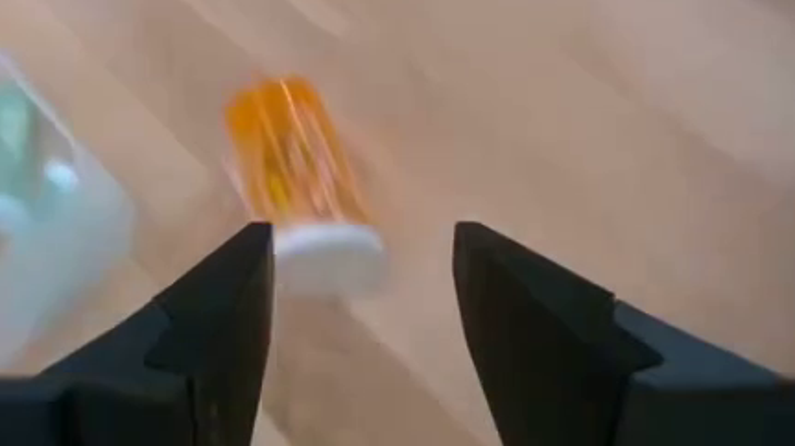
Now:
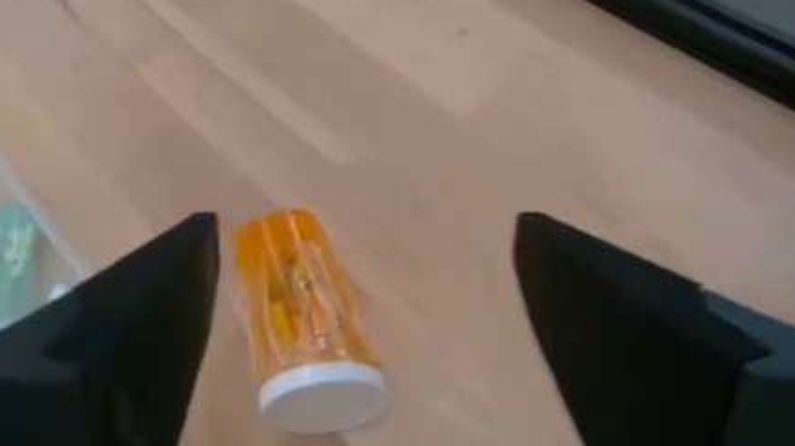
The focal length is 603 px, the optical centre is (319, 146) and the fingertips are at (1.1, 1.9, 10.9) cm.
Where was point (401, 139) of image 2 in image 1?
[401, 9]
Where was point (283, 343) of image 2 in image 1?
[279, 206]
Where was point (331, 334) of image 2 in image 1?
[327, 198]
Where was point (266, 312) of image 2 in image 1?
[261, 177]
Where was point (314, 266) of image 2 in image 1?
[310, 134]
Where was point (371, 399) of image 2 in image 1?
[368, 258]
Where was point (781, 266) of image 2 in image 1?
[790, 127]
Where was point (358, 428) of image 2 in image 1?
[358, 289]
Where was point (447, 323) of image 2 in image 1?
[445, 190]
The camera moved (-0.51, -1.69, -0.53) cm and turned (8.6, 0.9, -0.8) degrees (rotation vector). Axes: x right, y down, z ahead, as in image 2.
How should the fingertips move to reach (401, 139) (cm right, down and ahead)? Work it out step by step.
Match in image 1: (401, 9)
Lens distortion: small
Corrected for the turn = (401, 9) rotated by (-8.6, -0.9, 0.8) degrees = (391, 103)
Shift in y = 103 - 139 = -36 px
Pixels from centre = 103 - 146 = -43 px
Depth = (focal length * move down - pixels from centre * move ahead) / shift = (603 * (-1.69) - (-43) * (-0.53)) / (-36) = (-1019.07 - 22.79) / (-36) = -1041.86 / (-36) = 28.9 cm
Right of the camera = (x - centre x) * depth / focal length = (401 - 319) * 28.9 / 603 = 3.9 cm
Down from the camera = (y - centre y) * depth / focal length = (139 - 146) * 28.9 / 603 = -0.3 cm
From the fingertips = (right, down, depth) - fingertips = (3.9, -0.3, 28.9) - (1.1, 1.9, 10.9) = (2.8, -2.2, 18.0) cm
Between the fingers? no
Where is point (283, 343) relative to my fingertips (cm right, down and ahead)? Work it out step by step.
Match in image 1: (279, 206)
Lens distortion: small
Corrected for the turn = (279, 206) rotated by (-8.6, -0.9, 0.8) degrees = (267, 299)
Shift in y = 299 - 343 = -44 px
Pixels from centre = 299 - 146 = 153 px
Depth = (focal length * move down - pixels from centre * move ahead) / shift = (603 * (-1.69) - 153 * (-0.53)) / (-44) = (-1019.07 - (-81.09)) / (-44) = -937.98 / (-44) = 21.3 cm
Right of the camera = (x - centre x) * depth / focal length = (283 - 319) * 21.3 / 603 = -1.3 cm
Down from the camera = (y - centre y) * depth / focal length = (343 - 146) * 21.3 / 603 = 7.0 cm
From the fingertips = (right, down, depth) - fingertips = (-1.3, 7.0, 21.3) - (1.1, 1.9, 10.9) = (-2.4, 5.1, 10.4) cm
Between the fingers? no
